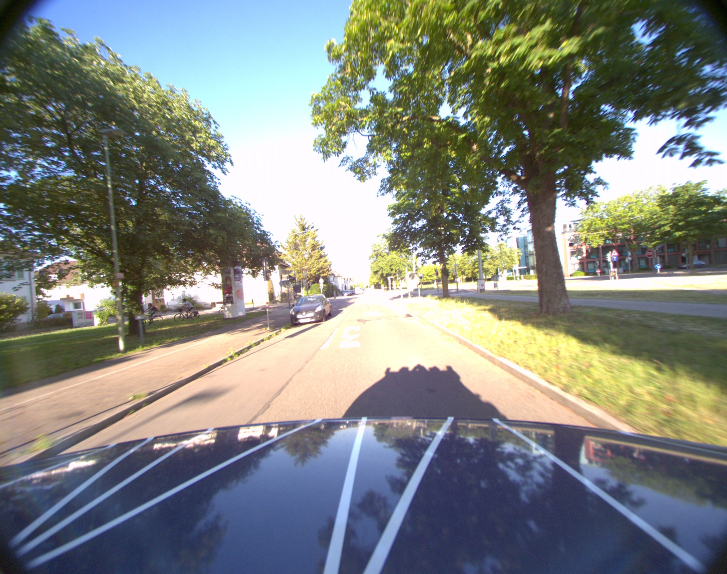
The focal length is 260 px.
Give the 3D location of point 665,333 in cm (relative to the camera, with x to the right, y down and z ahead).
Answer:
(620, 89, 527)

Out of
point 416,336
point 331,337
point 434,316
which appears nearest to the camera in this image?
point 416,336

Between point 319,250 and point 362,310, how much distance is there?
3277 centimetres

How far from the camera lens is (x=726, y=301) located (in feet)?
28.3

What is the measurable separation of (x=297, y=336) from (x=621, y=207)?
7123 centimetres

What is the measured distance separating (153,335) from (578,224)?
80081 millimetres

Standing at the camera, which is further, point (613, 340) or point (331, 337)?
point (331, 337)

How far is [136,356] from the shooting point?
26.9 feet

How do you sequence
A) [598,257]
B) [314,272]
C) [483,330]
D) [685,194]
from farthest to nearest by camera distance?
[598,257]
[314,272]
[685,194]
[483,330]

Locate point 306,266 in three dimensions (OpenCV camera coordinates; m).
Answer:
(-10.63, -4.33, 46.51)

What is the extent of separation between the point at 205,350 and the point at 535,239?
11076 millimetres

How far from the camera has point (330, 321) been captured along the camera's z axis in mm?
13930

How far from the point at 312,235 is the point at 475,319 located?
44710mm

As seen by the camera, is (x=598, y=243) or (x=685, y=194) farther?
(x=598, y=243)

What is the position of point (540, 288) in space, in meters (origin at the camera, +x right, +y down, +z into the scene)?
(5.35, -0.04, 7.77)

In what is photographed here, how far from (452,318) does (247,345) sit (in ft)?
25.1

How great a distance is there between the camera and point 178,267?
20106 millimetres

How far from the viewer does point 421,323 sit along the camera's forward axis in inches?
434

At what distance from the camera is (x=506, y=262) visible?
56726 mm

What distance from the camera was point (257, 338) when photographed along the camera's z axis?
999 centimetres

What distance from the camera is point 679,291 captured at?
12059 mm

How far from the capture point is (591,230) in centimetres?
5388
